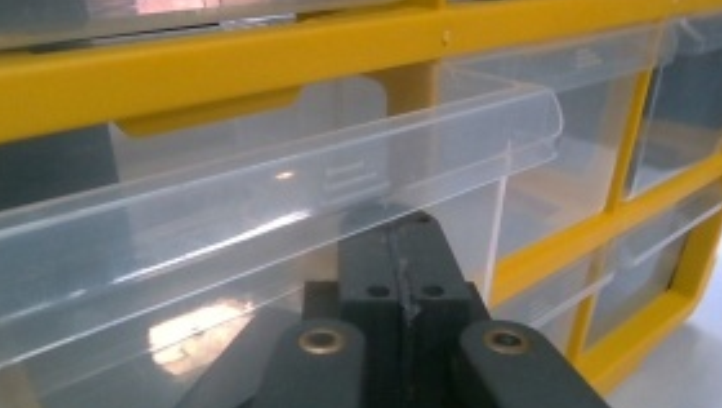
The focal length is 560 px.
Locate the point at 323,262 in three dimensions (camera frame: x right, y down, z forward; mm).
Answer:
(-8, 12, 114)

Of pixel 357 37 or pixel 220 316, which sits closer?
pixel 220 316

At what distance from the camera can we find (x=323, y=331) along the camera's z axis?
0.248ft

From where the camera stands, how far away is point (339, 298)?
8.5 centimetres

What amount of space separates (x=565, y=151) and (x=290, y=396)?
180 millimetres

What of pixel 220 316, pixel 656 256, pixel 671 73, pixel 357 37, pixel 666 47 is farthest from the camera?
pixel 656 256

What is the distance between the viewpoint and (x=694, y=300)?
0.362 meters

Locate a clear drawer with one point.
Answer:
(207, 218)

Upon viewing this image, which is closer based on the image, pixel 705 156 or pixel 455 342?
pixel 455 342

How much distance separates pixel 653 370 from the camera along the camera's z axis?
0.335 metres

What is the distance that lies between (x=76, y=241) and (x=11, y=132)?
0.103 feet

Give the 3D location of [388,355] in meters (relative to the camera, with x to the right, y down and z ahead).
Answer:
(0.004, 0.023, 0.084)

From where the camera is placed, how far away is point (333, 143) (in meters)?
0.091

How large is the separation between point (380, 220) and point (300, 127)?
2.4 centimetres

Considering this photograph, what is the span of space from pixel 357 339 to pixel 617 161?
0.204 meters

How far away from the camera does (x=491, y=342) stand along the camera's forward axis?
3.02 inches

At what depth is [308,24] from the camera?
0.119 meters

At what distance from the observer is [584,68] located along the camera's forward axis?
0.591ft
